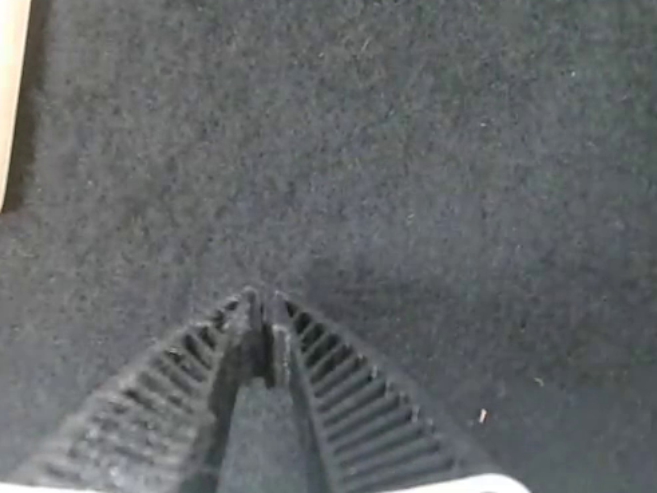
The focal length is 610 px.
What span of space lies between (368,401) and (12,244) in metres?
0.10

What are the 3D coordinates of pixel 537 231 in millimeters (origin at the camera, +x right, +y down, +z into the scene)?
(47, -4, 140)

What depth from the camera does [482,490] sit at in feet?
0.26

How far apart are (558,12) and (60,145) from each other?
4.79 inches

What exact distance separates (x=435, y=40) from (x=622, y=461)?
0.10m

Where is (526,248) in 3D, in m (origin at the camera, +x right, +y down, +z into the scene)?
(0.045, 0.000, 0.140)

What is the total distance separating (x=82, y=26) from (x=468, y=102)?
95 millimetres

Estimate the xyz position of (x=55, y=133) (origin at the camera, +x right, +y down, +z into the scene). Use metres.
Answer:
(-0.066, -0.027, 0.144)

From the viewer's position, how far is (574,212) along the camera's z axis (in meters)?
0.14

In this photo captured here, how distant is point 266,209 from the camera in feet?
0.47

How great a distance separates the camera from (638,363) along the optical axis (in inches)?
5.48

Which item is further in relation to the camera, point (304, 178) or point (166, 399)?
point (304, 178)

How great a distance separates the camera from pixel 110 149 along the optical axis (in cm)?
14.4

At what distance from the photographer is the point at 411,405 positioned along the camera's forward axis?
0.312 feet

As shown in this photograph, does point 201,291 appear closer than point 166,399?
No

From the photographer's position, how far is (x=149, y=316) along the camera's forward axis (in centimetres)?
14.1

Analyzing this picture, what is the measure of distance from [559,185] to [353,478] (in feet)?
0.28

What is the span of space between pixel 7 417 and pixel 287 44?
0.360 feet

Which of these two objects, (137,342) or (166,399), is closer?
(166,399)

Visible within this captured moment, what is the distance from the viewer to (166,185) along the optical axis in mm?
142

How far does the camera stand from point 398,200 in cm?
14.1
